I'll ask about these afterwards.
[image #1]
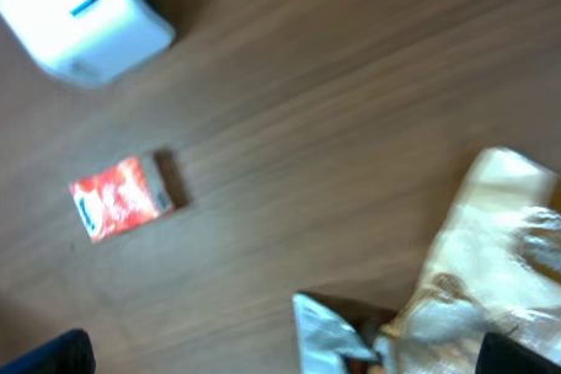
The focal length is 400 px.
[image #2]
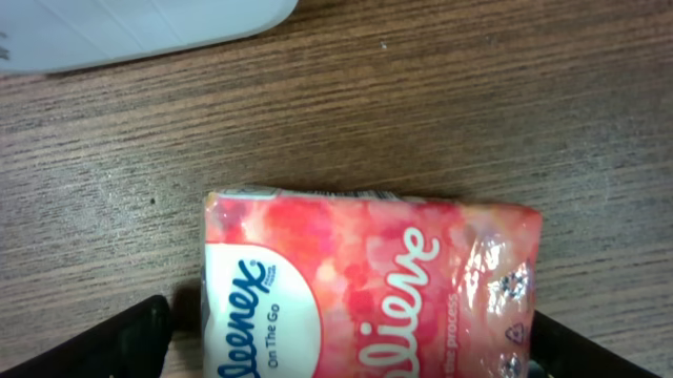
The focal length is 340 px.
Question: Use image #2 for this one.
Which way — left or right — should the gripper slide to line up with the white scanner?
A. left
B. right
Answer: A

